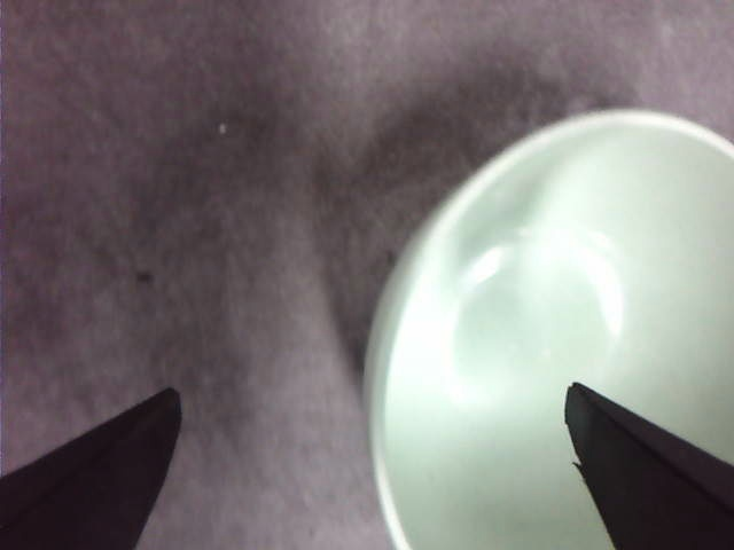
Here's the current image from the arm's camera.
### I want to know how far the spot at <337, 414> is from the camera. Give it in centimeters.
16.8cm

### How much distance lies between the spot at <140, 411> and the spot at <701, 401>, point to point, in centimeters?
17.1cm

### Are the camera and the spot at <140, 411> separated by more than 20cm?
no

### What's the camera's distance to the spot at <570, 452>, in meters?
0.185m

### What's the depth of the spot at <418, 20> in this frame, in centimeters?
16.7cm

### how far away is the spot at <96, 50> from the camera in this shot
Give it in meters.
0.143m

